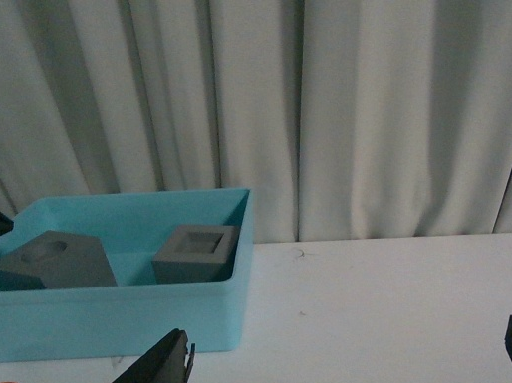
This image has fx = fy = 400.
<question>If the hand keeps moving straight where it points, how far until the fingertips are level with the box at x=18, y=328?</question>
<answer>9.1 inches from the fingertips.</answer>
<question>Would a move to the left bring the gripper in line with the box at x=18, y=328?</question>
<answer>Yes</answer>
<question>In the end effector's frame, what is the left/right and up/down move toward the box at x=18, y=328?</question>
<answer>The gripper should go 11.8 inches to the left and 8.3 inches down.</answer>
